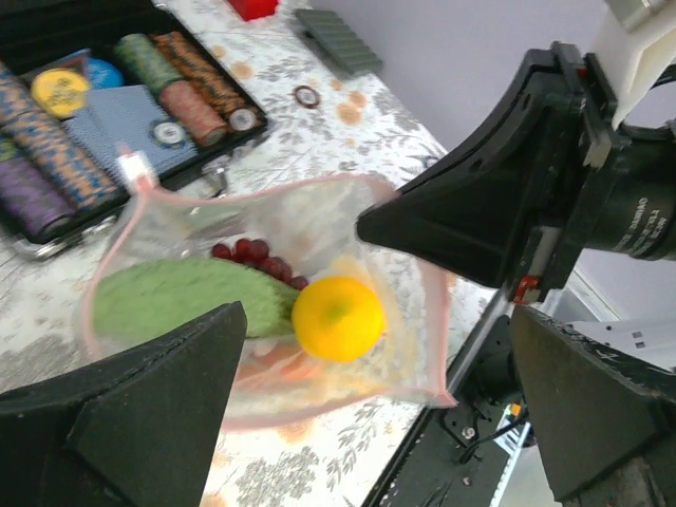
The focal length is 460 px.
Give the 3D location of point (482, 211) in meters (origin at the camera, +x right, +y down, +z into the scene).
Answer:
(0.066, -0.019, 0.203)

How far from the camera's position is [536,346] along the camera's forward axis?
12.2cm

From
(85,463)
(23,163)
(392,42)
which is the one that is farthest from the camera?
(392,42)

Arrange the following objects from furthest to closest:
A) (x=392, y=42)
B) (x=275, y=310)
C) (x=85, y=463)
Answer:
(x=392, y=42), (x=275, y=310), (x=85, y=463)

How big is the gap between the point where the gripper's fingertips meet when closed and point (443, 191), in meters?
0.082

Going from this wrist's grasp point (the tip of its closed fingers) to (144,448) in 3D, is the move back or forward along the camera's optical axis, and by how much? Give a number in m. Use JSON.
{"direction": "back", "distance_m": 0.057}

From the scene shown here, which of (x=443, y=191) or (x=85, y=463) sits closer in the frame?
(x=85, y=463)

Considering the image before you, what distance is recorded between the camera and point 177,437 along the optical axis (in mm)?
105

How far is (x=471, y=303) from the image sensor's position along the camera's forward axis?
63.3cm

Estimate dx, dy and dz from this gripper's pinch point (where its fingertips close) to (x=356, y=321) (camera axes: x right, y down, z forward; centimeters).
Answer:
(0.1, 2.7, 16.8)

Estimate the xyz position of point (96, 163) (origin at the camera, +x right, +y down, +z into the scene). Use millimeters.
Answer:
(-237, -89, 471)

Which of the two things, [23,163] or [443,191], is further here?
[23,163]

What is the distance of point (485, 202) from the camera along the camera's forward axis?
0.198 meters

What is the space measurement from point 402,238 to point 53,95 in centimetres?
43.7

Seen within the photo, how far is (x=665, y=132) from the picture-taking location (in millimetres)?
175

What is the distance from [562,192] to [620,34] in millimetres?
60

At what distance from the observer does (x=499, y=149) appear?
0.179 meters

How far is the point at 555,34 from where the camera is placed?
23.11 inches

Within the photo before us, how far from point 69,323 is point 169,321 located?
0.684 feet

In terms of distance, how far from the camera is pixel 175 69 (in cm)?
54.5

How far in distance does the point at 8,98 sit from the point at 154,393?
0.469 meters

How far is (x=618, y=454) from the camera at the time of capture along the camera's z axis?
7.7cm

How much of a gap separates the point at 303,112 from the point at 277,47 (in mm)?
116

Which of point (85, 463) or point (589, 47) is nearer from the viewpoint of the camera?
point (85, 463)

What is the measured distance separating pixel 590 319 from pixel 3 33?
2.840 ft

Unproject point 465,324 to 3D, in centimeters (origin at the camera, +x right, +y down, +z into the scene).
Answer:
(17.6, 9.8, 61.2)

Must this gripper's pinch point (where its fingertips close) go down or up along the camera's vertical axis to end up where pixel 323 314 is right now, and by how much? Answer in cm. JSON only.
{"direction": "down", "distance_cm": 2.2}
